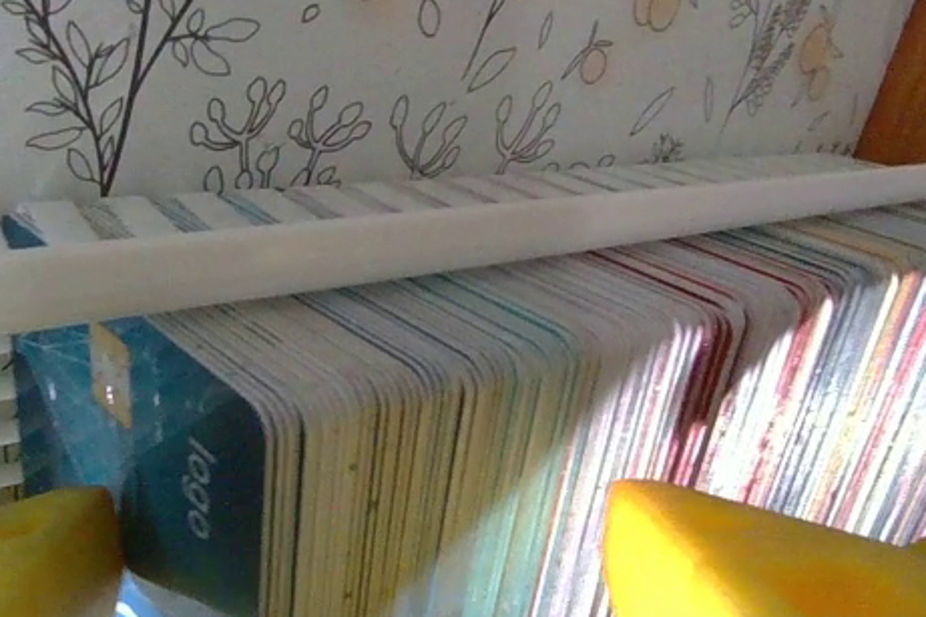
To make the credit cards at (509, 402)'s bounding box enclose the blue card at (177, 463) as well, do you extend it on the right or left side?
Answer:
left
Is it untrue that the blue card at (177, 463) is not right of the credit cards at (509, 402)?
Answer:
no
